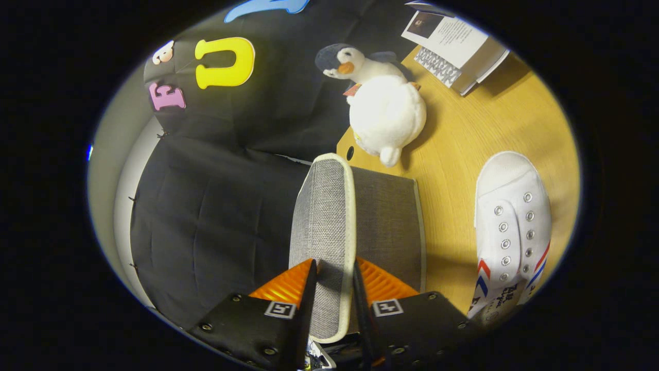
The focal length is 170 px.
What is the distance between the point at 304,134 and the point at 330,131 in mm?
147

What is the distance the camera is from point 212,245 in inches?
29.60

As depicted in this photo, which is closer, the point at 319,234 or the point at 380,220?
the point at 319,234

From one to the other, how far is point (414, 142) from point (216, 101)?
0.879 metres

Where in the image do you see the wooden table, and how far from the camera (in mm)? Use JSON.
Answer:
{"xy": [463, 139], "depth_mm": 181}

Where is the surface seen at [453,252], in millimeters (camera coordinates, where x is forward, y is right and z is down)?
(173, 160, 93)

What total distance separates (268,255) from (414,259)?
892 millimetres

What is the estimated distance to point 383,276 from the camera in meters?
0.100

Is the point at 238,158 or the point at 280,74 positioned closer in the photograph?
the point at 280,74

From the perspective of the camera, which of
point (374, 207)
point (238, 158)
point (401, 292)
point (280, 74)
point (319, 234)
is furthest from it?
point (238, 158)

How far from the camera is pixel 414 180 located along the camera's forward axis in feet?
0.882

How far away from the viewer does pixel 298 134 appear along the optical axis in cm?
83.5

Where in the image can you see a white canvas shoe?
(512, 232)

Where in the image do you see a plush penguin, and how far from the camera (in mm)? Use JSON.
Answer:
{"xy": [383, 105], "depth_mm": 227}

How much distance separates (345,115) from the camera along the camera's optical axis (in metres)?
0.669

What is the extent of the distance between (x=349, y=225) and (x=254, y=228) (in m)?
0.919

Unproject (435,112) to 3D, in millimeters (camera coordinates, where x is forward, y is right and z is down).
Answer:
(234, 184, -166)

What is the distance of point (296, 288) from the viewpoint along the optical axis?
0.289 feet

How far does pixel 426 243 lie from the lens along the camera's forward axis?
0.224m

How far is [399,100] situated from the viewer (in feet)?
0.685
